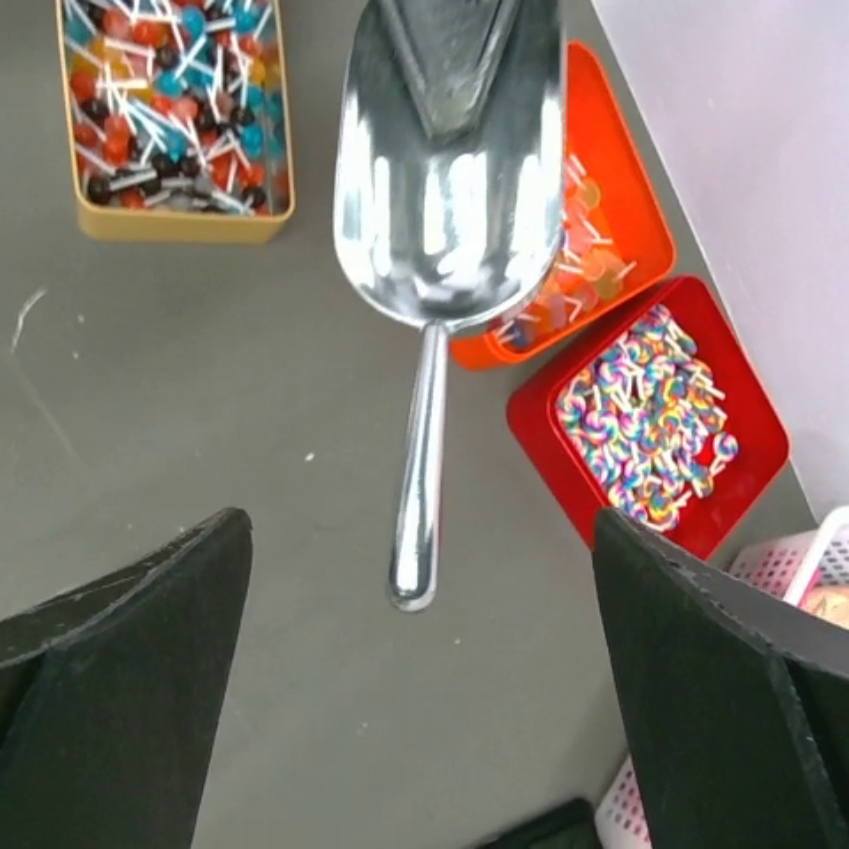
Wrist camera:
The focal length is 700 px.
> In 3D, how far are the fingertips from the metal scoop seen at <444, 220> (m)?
The distance separating the metal scoop seen at <444, 220> from the fingertips is 0.076 meters.
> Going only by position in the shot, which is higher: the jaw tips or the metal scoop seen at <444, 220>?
In the shot, the metal scoop seen at <444, 220> appears higher than the jaw tips.
